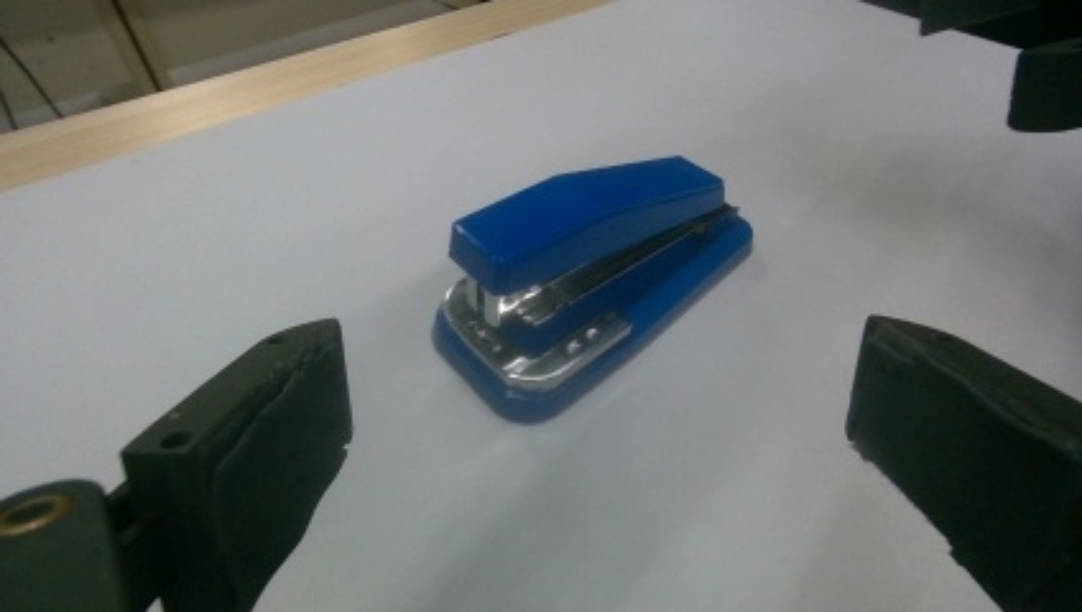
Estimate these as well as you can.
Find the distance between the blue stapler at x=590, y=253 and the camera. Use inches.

6.6 in

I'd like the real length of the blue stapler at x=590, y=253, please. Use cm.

11.5 cm

